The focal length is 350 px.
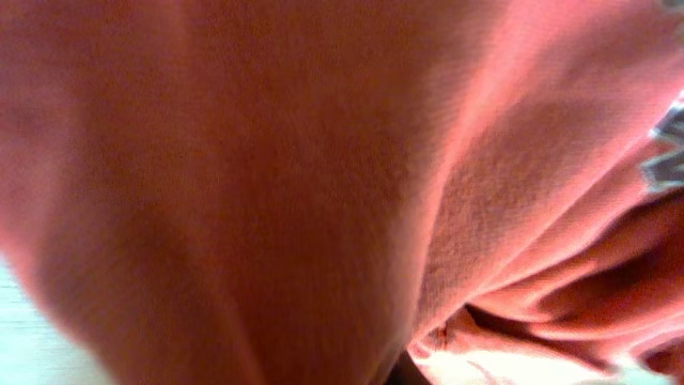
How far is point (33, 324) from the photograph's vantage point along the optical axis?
0.13 meters

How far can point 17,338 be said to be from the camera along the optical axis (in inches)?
5.07
